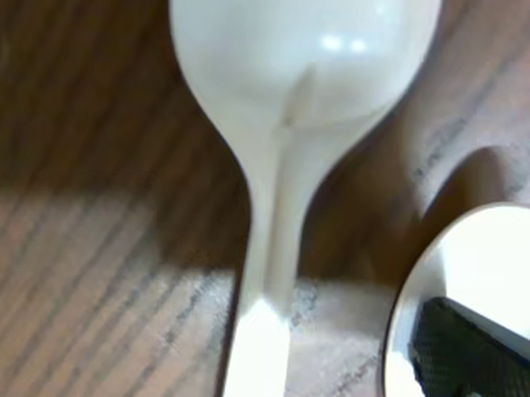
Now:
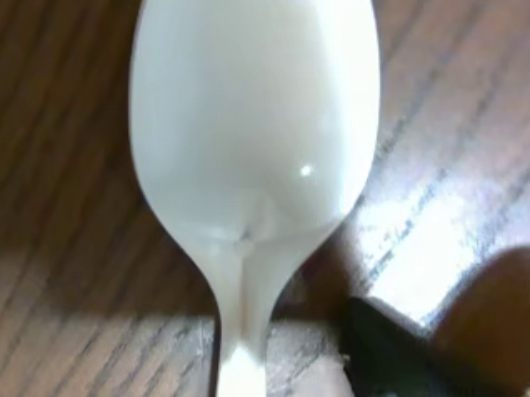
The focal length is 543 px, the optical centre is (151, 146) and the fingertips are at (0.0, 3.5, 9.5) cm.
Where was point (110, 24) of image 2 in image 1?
out of view
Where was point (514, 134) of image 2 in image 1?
out of view
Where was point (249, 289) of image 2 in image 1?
[283, 192]
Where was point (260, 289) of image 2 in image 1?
[295, 190]
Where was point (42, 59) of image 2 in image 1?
out of view
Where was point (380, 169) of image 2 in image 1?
[436, 57]
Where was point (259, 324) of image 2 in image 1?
[289, 244]
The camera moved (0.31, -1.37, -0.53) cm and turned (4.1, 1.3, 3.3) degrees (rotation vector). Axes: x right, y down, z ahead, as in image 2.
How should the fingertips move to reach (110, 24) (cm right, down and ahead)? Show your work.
Match in image 1: out of view, so can't triangulate
Estimated depth ≈ 8.4 cm
Right of the camera = (x - centre x) × depth / focal length = (110 - 151) × 8.4 / 543 = -0.6 cm
Down from the camera = (y - centre y) × depth / focal length = (24 - 146) × 8.4 / 543 = -1.9 cm
From the fingertips = (right, down, depth) - fingertips = (-0.6, -1.9, 8.4) - (0.0, 3.5, 9.5) = (-0.6, -5.4, -1.1) cm
Is that point where the fingertips would close? no
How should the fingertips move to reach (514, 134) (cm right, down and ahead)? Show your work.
Match in image 1: out of view, so can't triangulate
Estimated depth ≈ 8.5 cm
Right of the camera = (x - centre x) × depth / focal length = (514 - 151) × 8.5 / 543 = 5.7 cm
Down from the camera = (y - centre y) × depth / focal length = (134 - 146) × 8.5 / 543 = -0.2 cm
From the fingertips = (right, down, depth) - fingertips = (5.7, -0.2, 8.5) - (0.0, 3.5, 9.5) = (5.7, -3.7, -1.0) cm
Is that point where the fingertips would close? no
